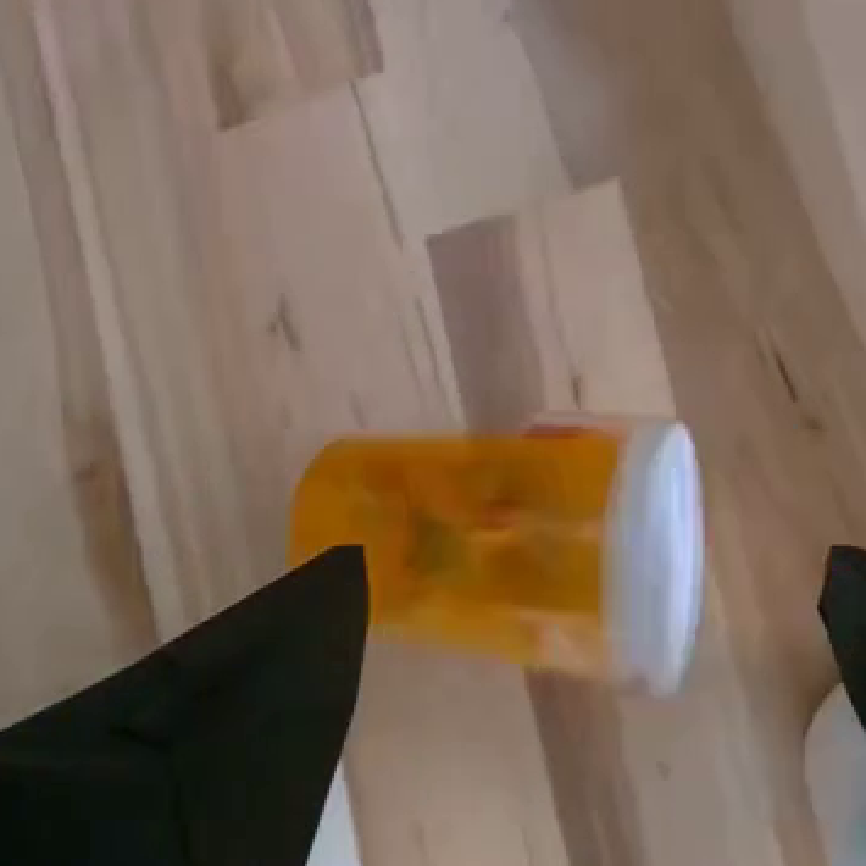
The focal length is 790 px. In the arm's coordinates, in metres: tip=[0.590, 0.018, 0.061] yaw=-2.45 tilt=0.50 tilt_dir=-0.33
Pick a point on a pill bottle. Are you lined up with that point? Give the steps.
Pill bottle: pixel (498, 550)
Where the gripper would land: (628, 564)
Gap right in the picture ~ -0.022 m
Gap up in the picture ~ 0.001 m
Picture right, in the arm's axes = (cos(yaw), sin(yaw)) = (cos(-2.45), sin(-2.45)) = (-0.770, -0.638)
Picture up, in the arm's axes = (-sin(yaw), cos(yaw)) = (0.638, -0.770)
Move = gap right * picture right + gap up * picture up = -0.022 * (-0.770, -0.638) + 0.001 * (0.638, -0.770) = (0.018, 0.013) m
Goal = tip + move = (0.590, 0.018) + (0.018, 0.013) = (0.608, 0.031) m
Distance to move = sqrt(0.018**2 + 0.013**2) = 0.022 m
Lined up (within 0.02 m)? 0.022 >= 0.02, so no
